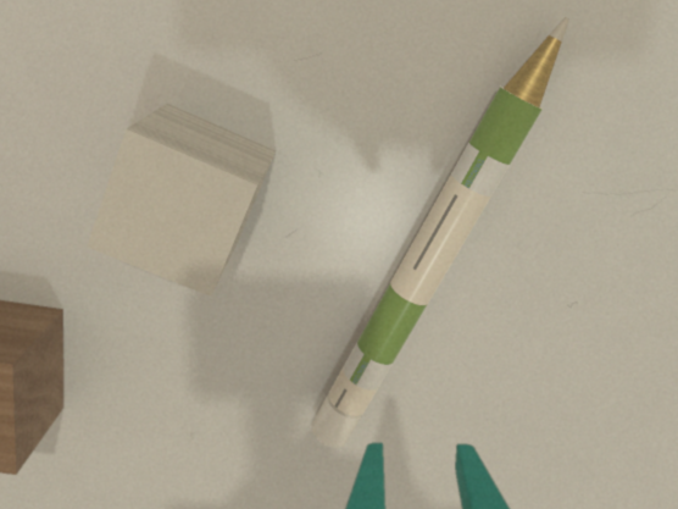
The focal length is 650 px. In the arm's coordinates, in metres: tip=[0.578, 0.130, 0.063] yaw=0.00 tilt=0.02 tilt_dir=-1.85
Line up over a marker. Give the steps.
Marker: at (438, 242)
Going straight down, the gripper lands at: (401, 280)
Gap right in the picture ≈ 0.009 m
Gap up in the picture ≈ 0.012 m
Picture right, in the arm's axes = (cos(yaw), sin(yaw)) = (cos(0.00), sin(0.00)) = (1.000, 0.000)
Picture up, in the arm's axes = (-sin(yaw), cos(yaw)) = (0.000, 1.000)
Move = gap right × picture right + gap up × picture up = 0.009 × (1.000, 0.000) + 0.012 × (0.000, 1.000) = (0.009, 0.012) m
Target = tip + move = (0.578, 0.130) + (0.009, 0.012) = (0.587, 0.142) m
Distance to move = √(0.009² + 0.012²) = 0.015 m
Lined up to begin with (within 0.02 m)? 0.015 < 0.02, so yes
